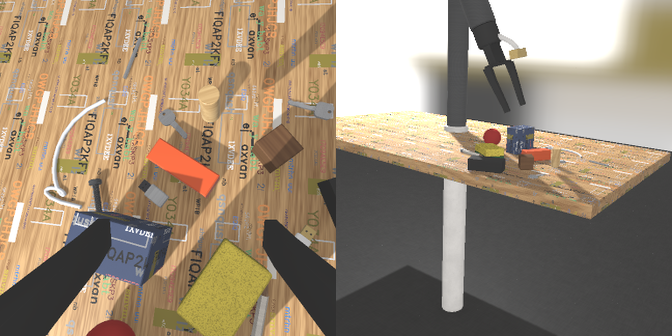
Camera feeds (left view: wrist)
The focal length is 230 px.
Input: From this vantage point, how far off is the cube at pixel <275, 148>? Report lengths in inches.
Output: 8.9 inches.
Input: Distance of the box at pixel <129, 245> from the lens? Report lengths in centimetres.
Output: 19.8 centimetres.
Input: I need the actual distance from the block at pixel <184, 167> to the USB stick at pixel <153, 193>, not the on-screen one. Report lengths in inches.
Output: 2.1 inches.
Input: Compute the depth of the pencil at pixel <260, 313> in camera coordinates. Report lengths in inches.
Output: 8.7 inches.
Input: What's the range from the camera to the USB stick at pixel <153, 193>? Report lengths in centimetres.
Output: 27.4 centimetres.
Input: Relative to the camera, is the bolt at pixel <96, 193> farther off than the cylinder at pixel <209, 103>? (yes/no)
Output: Yes.
